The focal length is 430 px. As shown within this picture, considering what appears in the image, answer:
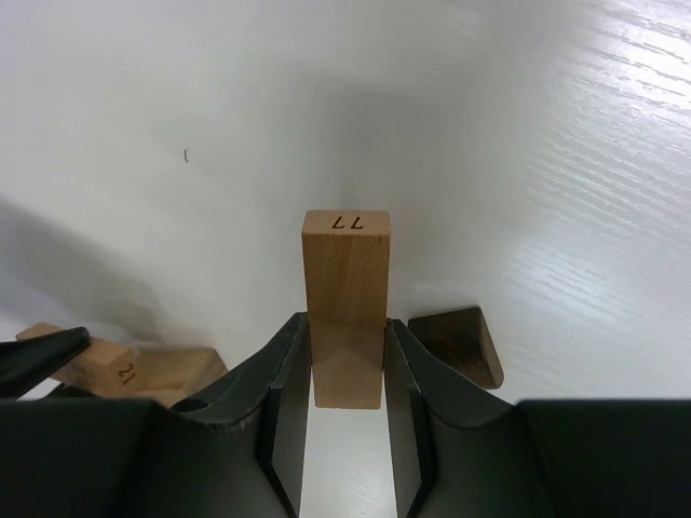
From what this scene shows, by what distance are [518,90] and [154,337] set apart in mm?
217

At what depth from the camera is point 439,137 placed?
13.3 cm

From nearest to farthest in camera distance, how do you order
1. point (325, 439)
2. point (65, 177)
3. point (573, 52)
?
point (573, 52)
point (65, 177)
point (325, 439)

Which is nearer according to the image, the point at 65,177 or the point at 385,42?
the point at 385,42

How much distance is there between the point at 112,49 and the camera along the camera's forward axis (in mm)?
152

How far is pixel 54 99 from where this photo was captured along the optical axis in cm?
17.2

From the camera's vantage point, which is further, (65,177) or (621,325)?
(65,177)

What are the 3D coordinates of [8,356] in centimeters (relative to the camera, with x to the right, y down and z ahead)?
(-15.6, 4.2, 18.9)

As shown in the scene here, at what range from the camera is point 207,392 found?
0.08 meters

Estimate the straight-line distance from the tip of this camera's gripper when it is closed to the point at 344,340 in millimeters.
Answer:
13

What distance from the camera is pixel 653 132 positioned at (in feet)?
0.37

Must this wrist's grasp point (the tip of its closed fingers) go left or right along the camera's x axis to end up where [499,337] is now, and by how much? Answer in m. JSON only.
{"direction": "right", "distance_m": 0.059}

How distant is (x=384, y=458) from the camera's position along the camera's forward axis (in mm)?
228

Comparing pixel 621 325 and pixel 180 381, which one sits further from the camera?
pixel 180 381

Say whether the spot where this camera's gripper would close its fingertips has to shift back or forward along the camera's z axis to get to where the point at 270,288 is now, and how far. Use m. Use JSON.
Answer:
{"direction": "forward", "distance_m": 0.041}

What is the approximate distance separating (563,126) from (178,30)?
0.13 meters

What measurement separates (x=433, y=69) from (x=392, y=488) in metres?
0.22

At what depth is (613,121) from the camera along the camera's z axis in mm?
115

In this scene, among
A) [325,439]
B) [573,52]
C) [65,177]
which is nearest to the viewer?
[573,52]

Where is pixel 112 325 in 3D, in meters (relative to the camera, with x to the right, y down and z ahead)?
(-0.140, 0.036, 0.245)

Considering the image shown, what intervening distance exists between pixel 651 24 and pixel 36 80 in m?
0.21

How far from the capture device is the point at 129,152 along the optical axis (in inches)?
6.87

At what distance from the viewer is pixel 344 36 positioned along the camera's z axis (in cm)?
12.6

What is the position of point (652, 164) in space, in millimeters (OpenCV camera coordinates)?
(84, -28, 118)

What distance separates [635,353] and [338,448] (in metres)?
0.16

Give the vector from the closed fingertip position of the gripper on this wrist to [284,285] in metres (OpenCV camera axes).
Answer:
(-0.027, -0.012, 0.037)

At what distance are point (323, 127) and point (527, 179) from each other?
2.68 inches
